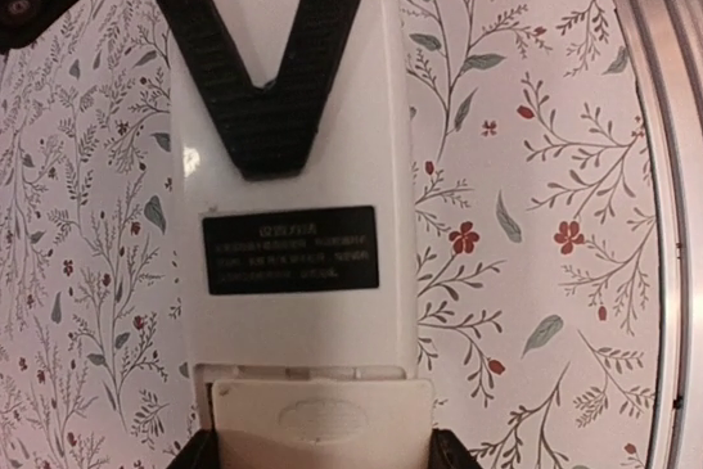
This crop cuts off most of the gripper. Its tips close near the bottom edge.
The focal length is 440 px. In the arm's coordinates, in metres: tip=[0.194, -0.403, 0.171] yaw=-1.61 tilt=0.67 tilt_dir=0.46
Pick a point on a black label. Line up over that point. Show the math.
Black label: at (307, 251)
Spot straight below the gripper: (324, 455)
Gap right in the picture ≈ 0.001 m
Gap up in the picture ≈ 0.047 m
Picture right, in the arm's axes = (cos(yaw), sin(yaw)) = (cos(-1.61), sin(-1.61)) = (-0.039, -0.999)
Picture up, in the arm's axes = (-sin(yaw), cos(yaw)) = (0.999, -0.039)
Move = gap right × picture right + gap up × picture up = 0.001 × (-0.039, -0.999) + 0.047 × (0.999, -0.039) = (0.047, -0.003) m
New position = tip + move = (0.194, -0.403) + (0.047, -0.003) = (0.241, -0.406) m
Distance to move = √(0.047² + (-0.003)²) = 0.047 m
Lined up before the move (within 0.02 m)? 0.047 ≥ 0.02, so no
